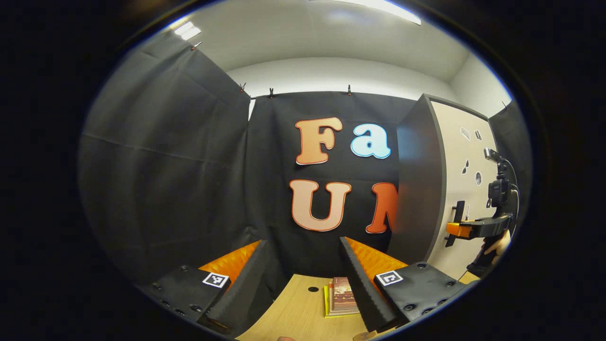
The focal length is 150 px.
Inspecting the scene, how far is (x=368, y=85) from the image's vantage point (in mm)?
1113

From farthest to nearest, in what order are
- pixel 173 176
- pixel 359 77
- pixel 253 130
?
1. pixel 359 77
2. pixel 253 130
3. pixel 173 176

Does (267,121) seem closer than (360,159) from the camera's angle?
No

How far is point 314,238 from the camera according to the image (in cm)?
78.7

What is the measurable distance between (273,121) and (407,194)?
96.4 cm

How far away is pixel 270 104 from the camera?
102.5 cm

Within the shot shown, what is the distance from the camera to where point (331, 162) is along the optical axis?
0.852 metres

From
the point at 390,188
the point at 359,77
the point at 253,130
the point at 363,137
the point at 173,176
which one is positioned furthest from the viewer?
the point at 359,77

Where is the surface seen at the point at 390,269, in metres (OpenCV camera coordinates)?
(0.068, 0.086, 0.078)

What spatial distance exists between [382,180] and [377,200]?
0.416ft

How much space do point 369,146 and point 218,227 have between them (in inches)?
38.07

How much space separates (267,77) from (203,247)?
176.9 cm

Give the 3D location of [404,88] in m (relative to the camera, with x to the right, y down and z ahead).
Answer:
(1.051, -0.970, 1.069)

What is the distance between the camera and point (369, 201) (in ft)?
2.399

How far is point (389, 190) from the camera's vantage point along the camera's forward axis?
70.0 cm

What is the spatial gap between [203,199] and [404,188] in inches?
34.74

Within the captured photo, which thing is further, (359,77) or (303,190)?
(359,77)

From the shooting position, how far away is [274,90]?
3.638ft

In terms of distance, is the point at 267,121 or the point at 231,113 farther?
the point at 267,121

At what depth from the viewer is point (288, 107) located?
1013 millimetres

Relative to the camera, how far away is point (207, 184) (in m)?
0.596

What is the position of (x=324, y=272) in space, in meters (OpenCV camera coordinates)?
(0.135, 0.702, 0.726)

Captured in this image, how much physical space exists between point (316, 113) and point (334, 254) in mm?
1010
